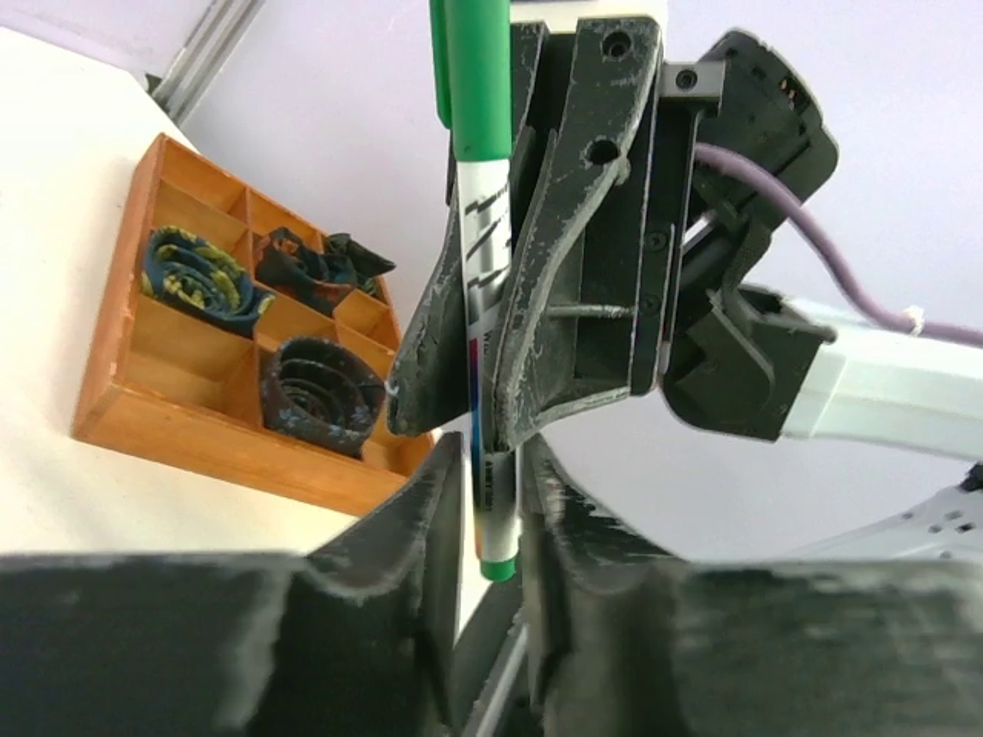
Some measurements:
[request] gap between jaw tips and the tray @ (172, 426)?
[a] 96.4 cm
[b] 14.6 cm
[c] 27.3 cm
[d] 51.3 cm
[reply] [c] 27.3 cm
